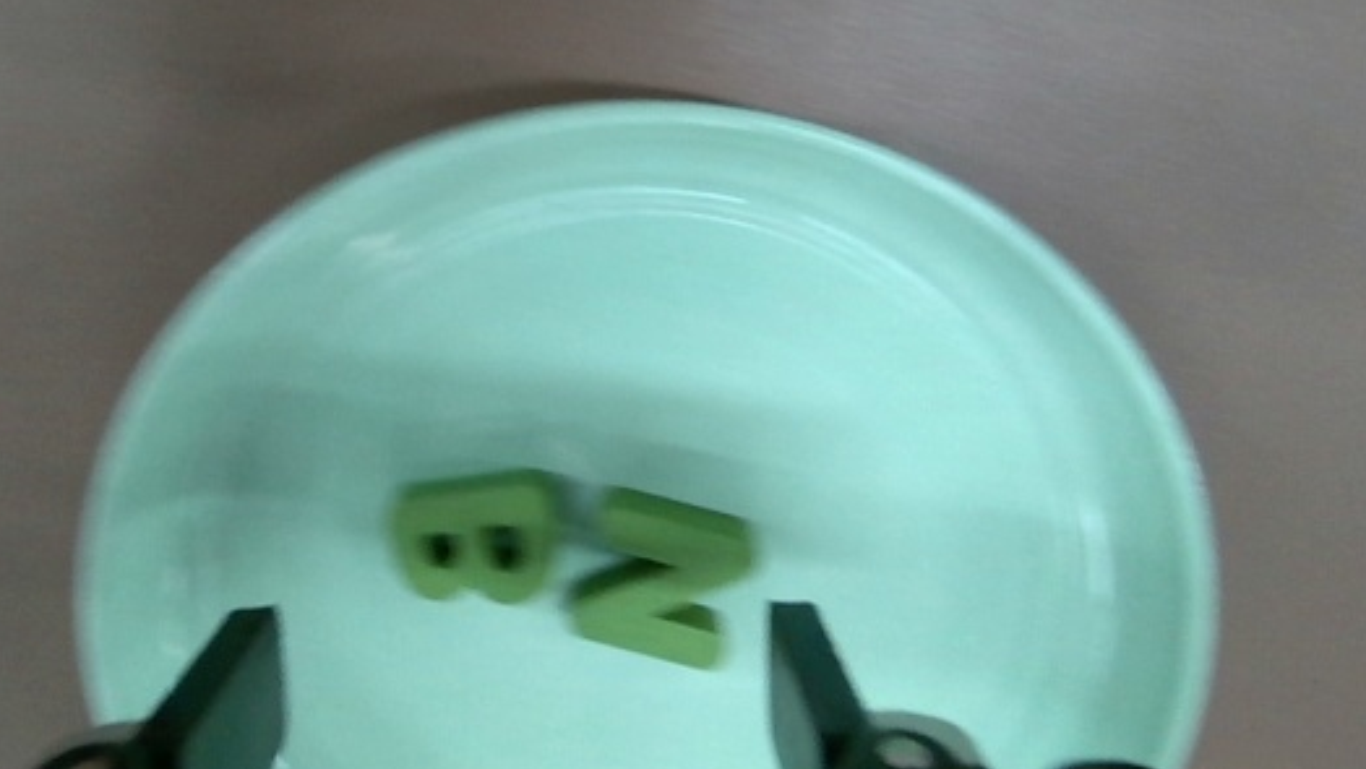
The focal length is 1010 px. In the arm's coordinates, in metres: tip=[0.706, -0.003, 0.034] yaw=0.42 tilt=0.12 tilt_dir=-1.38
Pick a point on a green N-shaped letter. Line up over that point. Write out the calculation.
Green N-shaped letter: at (632, 606)
Spot straight below the gripper: (534, 559)
Gap right in the image ≈ 0.017 m
Gap up in the image ≈ -0.010 m
Image right, in the arm's axes = (cos(yaw), sin(yaw)) = (cos(0.42), sin(0.42)) = (0.913, 0.408)
Image up, in the arm's axes = (-sin(yaw), cos(yaw)) = (-0.408, 0.913)
Move = gap right × image right + gap up × image up = 0.017 × (0.913, 0.408) + (-0.010) × (-0.408, 0.913) = (0.020, -0.002) m
Goal = tip + move = (0.706, -0.003) + (0.020, -0.002) = (0.726, -0.005) m
Distance to move = √(0.020² + (-0.002)²) = 0.02010 m
Lined up to begin with (within 0.02 m)? 0.02010 ≥ 0.02, so no
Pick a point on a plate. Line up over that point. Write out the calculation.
Plate: at (744, 316)
Spot straight below the gripper: (534, 559)
Gap right in the image ≈ 0.039 m
Gap up in the image ≈ 0.045 m
Image right, in the arm's axes = (cos(yaw), sin(yaw)) = (cos(0.42), sin(0.42)) = (0.913, 0.408)
Image up, in the arm's axes = (-sin(yaw), cos(yaw)) = (-0.408, 0.913)
Move = gap right × image right + gap up × image up = 0.039 × (0.913, 0.408) + 0.045 × (-0.408, 0.913) = (0.017, 0.057) m
Goal = tip + move = (0.706, -0.003) + (0.017, 0.057) = (0.723, 0.054) m
Distance to move = √(0.017² + 0.057²) = 0.059 m
Lined up to begin with (within 0.02 m)? 0.059 ≥ 0.02, so no
